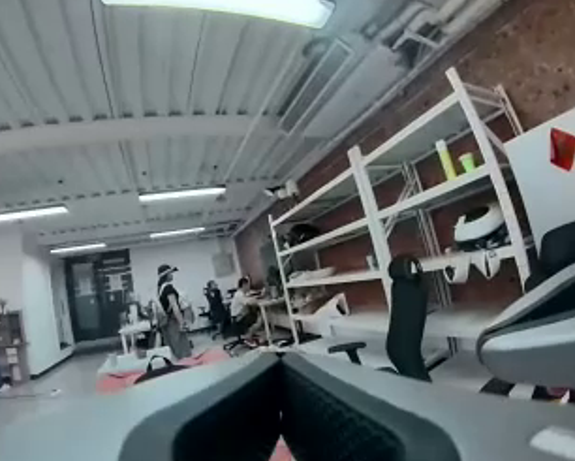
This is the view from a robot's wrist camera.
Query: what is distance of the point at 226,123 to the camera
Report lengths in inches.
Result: Close to 113.7 inches.
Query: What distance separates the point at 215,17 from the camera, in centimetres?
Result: 164.9 centimetres, roughly.
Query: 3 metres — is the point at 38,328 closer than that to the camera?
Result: nope
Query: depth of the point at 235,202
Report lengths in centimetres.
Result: It's roughly 604.2 centimetres from the lens.
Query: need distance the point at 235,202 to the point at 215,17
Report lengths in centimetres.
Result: Estimated: 452.2 centimetres.
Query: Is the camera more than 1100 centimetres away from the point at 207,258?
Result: nope
